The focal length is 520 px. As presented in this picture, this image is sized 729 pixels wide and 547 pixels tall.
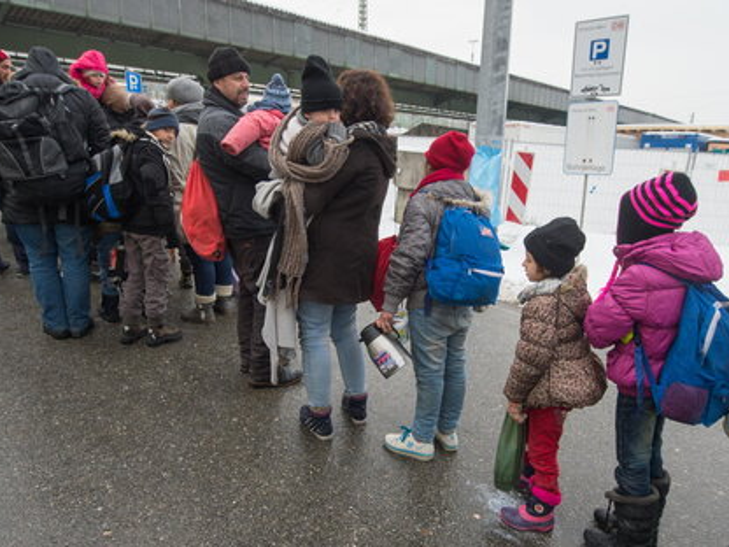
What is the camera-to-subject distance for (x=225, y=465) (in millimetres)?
2725

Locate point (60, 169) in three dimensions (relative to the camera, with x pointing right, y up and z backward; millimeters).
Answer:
(-2016, 703, -3789)

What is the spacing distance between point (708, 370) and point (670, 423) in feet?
5.36

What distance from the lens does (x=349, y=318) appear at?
2891 mm

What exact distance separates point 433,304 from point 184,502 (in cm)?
144

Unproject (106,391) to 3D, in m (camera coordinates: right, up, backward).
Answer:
(-1.59, -0.74, -3.47)

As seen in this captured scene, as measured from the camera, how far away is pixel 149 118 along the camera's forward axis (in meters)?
4.09

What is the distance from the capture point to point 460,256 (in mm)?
2311

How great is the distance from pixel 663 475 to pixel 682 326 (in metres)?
0.86

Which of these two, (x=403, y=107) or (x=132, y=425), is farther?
(x=403, y=107)

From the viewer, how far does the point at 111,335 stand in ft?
14.2

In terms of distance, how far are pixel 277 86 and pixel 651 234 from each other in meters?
2.41

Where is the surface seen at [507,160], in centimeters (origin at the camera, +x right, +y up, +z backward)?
(293, 231, -1024)

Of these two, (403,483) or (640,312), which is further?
(403,483)

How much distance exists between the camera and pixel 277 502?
2.44m

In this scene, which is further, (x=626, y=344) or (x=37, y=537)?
(x=37, y=537)

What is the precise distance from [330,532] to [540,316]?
1.28 metres

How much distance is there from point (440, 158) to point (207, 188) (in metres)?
1.58

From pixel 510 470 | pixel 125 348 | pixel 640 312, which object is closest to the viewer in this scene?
pixel 640 312

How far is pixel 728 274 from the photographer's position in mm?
6525

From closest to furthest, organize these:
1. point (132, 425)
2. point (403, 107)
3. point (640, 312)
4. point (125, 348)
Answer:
point (640, 312)
point (132, 425)
point (125, 348)
point (403, 107)

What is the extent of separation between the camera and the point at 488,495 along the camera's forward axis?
2.47 metres

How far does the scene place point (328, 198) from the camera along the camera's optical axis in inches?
96.9
